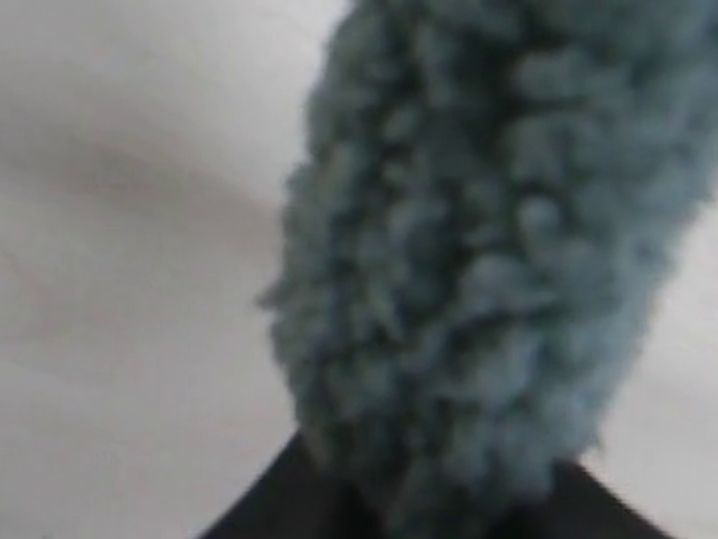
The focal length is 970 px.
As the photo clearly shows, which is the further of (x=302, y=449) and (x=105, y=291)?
(x=105, y=291)

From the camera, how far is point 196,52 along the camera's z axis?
0.151 m

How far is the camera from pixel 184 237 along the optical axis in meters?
0.162

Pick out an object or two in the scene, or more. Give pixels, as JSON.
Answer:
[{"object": "fuzzy green scarf", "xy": [535, 151]}]

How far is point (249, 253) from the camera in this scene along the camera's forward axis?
16.6 cm

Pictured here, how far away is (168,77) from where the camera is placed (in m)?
0.152

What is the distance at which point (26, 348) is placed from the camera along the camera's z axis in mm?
160

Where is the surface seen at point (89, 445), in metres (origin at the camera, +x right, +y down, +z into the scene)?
(-0.045, 0.029, 0.169)

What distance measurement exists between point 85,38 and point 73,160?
1.9cm

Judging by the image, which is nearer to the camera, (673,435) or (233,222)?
(233,222)

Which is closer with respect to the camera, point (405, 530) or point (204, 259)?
point (405, 530)

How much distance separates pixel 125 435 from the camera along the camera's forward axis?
0.170 metres

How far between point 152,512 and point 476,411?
0.349 ft

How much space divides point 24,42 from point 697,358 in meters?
0.147

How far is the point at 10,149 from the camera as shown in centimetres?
14.8

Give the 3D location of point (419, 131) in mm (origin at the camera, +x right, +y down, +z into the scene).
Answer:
(5, -12, 84)

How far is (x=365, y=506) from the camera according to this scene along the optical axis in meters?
0.083
